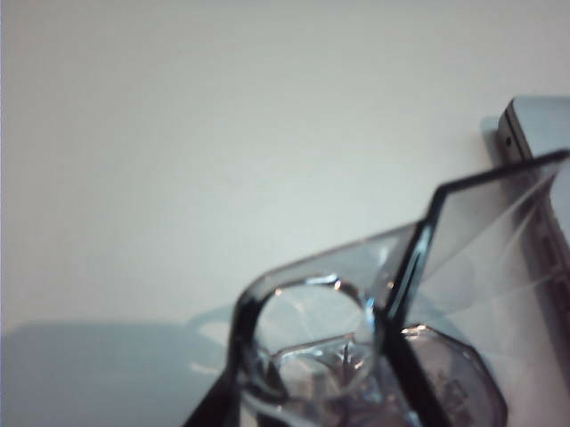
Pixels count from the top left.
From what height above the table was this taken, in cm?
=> about 16.6 centimetres
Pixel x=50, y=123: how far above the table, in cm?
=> about 0.0 centimetres
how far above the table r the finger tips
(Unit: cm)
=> about 6.5 centimetres
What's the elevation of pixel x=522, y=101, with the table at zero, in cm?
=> about 2.1 centimetres
